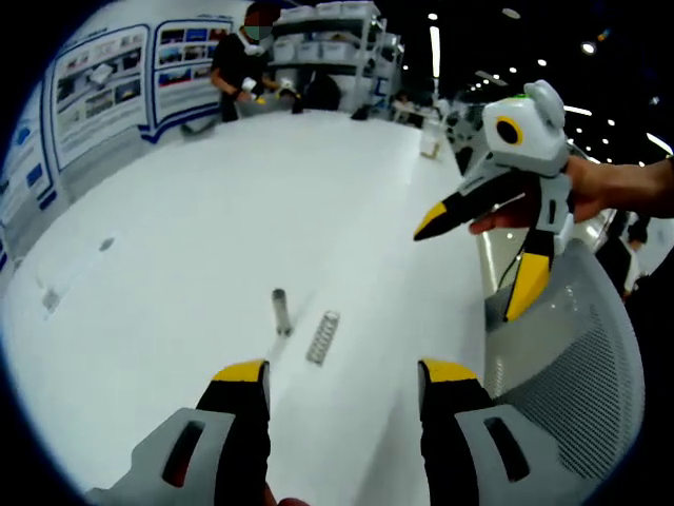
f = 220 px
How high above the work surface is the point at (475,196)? 127 millimeters
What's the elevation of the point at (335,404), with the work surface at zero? 0 millimeters
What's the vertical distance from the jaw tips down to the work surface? 74 millimeters
